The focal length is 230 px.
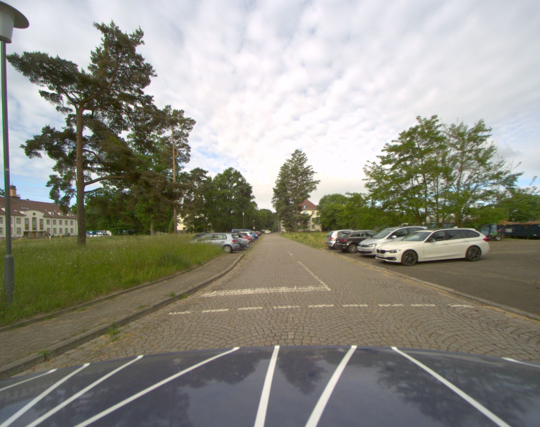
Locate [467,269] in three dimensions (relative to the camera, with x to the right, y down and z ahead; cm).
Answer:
(735, 211, 808)

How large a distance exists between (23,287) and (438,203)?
25042 mm

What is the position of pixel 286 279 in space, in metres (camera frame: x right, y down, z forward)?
(0.57, 2.30, 7.75)

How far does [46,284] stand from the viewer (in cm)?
527

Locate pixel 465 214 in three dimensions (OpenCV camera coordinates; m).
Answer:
(16.61, 0.16, 18.85)

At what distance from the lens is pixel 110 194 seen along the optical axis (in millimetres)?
75696

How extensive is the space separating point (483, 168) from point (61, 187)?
2858 inches

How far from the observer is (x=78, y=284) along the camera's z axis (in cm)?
543

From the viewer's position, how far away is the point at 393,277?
798cm

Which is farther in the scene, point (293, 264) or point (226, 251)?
point (226, 251)

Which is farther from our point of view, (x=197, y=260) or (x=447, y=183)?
(x=447, y=183)

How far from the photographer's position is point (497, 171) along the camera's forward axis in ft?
59.5

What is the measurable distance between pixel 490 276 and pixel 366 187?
44.8 ft

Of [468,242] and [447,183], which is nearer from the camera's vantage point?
[468,242]

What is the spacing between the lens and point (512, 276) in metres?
6.84

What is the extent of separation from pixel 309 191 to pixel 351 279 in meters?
72.2

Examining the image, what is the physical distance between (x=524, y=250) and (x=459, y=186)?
28.9 ft

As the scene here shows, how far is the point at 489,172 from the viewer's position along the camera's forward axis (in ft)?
60.0

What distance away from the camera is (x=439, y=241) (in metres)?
9.47

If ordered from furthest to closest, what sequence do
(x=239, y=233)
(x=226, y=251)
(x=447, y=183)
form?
(x=239, y=233), (x=447, y=183), (x=226, y=251)

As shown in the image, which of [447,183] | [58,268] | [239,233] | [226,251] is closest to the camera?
[58,268]

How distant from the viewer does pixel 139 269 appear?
7163 mm

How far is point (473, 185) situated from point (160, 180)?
1057 inches
